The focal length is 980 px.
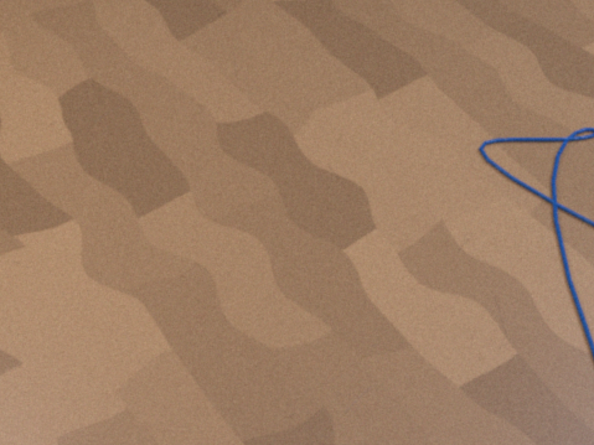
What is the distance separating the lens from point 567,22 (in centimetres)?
95.5

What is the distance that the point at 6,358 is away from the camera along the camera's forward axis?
693 mm

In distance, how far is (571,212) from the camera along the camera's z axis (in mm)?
787

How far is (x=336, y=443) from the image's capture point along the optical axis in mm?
651

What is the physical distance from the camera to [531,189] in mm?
803

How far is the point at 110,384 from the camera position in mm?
680
